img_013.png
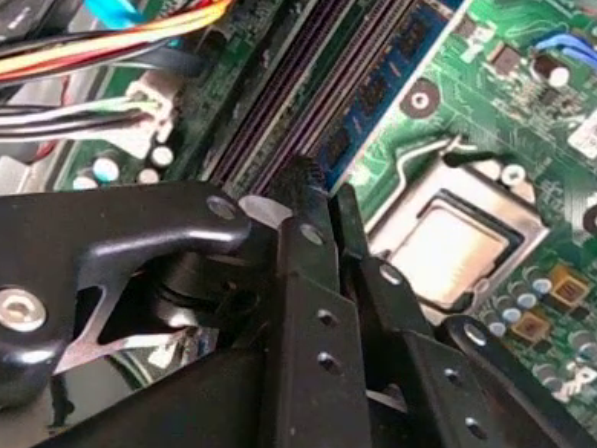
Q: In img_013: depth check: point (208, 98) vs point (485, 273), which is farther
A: Point (485, 273).
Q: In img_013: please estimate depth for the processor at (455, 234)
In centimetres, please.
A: Approx. 19.8 cm.
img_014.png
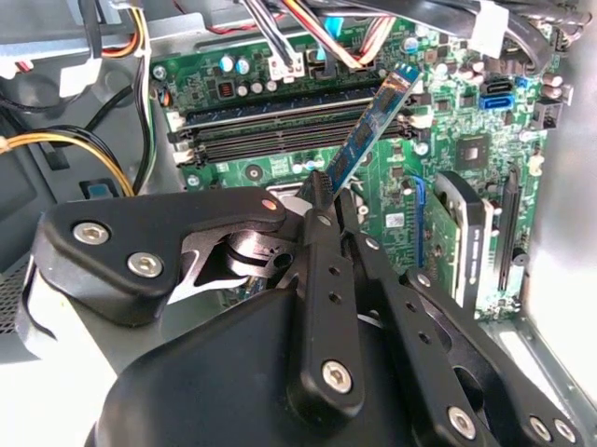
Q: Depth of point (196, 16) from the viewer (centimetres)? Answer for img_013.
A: Approx. 13.5 cm.
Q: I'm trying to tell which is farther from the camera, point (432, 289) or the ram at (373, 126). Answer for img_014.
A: The ram at (373, 126).
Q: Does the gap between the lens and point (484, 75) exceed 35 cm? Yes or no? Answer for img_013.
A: No.
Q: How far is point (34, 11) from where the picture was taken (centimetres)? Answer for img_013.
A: Approx. 11.8 cm.
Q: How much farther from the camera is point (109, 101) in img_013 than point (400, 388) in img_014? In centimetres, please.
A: 6.8 cm.
